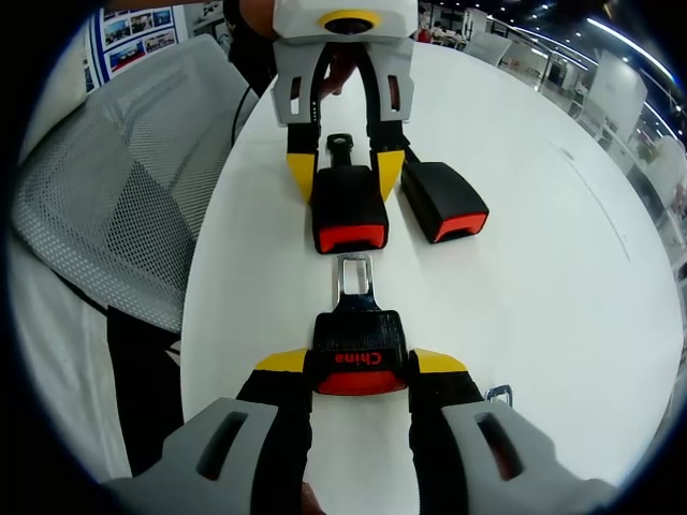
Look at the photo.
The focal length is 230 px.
estimated 3D distance, point column 216, row 295 to point column 511, row 390: 8.5 inches
spatial distance point column 447, row 147 to point column 324, row 306: 9.6 inches
range to point column 511, row 390: 4.0 inches
point column 367, row 443 to point column 333, row 153 straight line: 9.6 inches
depth at point column 324, row 306: 5.6 inches
shallower of point column 225, row 140 and point column 367, row 443: point column 367, row 443
lens-to-point column 216, row 295 distance: 5.6 inches
point column 447, row 147 z-depth: 9.7 inches
